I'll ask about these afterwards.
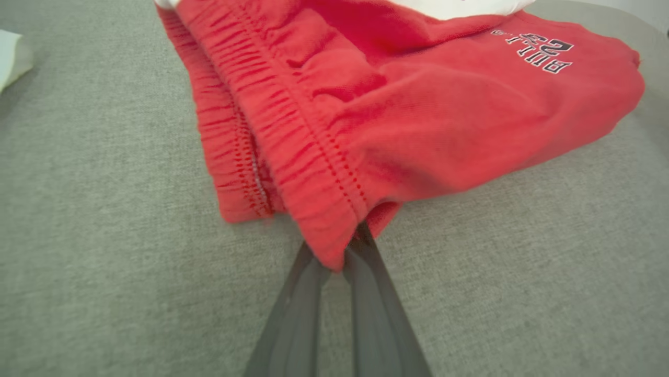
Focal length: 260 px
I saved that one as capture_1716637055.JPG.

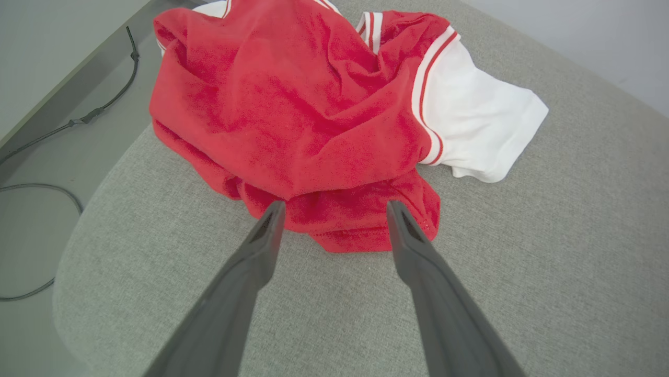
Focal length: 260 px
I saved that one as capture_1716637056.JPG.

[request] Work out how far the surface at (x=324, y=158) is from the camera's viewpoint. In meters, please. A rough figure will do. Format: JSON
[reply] {"value_m": 0.15}
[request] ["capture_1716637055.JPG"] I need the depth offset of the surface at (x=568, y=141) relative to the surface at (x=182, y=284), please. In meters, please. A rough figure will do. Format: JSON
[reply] {"value_m": 0.05}
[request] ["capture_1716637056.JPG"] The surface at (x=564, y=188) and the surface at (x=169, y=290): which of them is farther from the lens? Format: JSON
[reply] {"value": "surface at (x=564, y=188)"}
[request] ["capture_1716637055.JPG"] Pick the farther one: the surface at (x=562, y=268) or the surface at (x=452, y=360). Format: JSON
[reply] {"value": "surface at (x=562, y=268)"}
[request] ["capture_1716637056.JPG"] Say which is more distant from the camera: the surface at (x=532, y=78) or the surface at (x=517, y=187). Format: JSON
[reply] {"value": "surface at (x=532, y=78)"}
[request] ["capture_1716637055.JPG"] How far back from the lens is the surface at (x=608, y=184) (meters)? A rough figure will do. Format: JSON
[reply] {"value_m": 0.13}
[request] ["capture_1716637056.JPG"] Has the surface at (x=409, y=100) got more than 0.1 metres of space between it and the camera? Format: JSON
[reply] {"value": true}
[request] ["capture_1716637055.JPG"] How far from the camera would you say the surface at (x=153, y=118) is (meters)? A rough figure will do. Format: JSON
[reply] {"value_m": 0.11}
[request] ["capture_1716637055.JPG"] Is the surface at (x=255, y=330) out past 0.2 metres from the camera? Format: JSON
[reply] {"value": false}
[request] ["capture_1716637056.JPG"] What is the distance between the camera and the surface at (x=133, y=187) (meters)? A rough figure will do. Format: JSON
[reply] {"value_m": 0.19}
